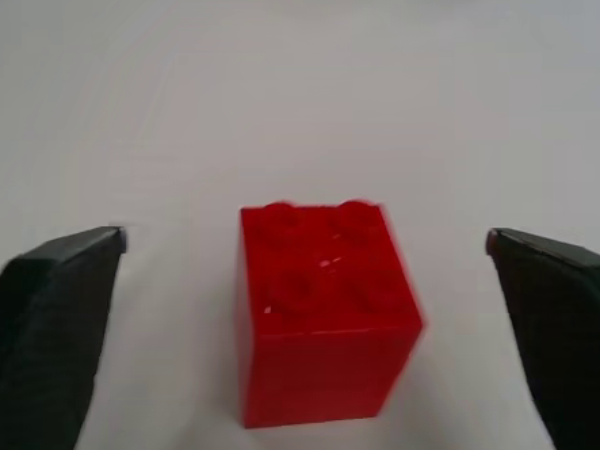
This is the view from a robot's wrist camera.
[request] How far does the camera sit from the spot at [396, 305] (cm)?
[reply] 9.6
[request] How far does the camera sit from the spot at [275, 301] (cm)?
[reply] 9.4
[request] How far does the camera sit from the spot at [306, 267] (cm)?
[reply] 10.1
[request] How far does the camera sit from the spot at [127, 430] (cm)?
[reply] 11.0
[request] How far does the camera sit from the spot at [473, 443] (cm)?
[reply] 11.4
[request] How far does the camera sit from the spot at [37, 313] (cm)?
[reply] 6.4
